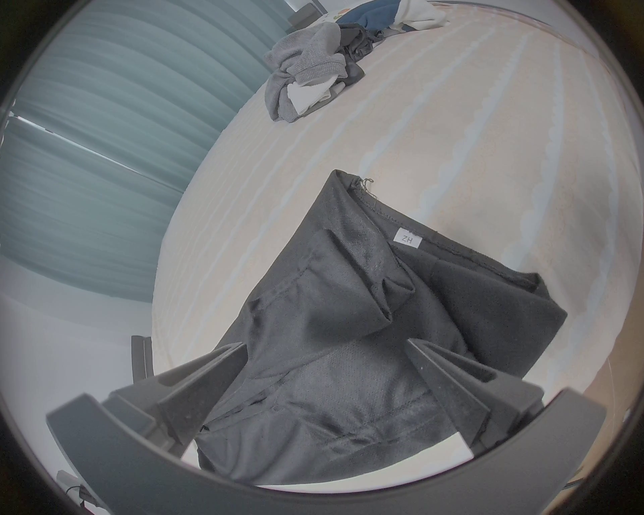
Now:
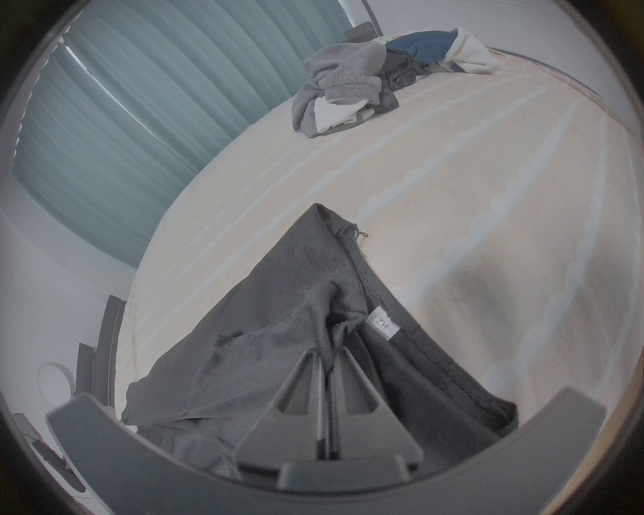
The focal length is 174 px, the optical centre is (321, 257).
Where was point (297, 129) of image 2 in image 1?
[275, 118]
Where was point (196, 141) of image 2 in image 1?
[173, 162]
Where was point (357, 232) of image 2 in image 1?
[364, 181]
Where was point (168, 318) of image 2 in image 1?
[203, 323]
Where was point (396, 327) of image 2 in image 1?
[419, 238]
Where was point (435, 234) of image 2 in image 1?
[426, 165]
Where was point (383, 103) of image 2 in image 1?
[350, 75]
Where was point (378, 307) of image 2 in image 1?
[400, 228]
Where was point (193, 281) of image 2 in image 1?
[219, 279]
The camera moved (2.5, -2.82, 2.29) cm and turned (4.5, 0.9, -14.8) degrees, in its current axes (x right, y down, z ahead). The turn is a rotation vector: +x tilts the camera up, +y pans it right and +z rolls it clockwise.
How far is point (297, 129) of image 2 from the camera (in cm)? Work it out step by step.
In image 1: (275, 118)
Lens distortion: too large to triangulate
Depth: about 32.9 cm
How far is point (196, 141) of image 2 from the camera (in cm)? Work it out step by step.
In image 1: (173, 162)
Lens distortion: too large to triangulate
Depth: about 105.4 cm
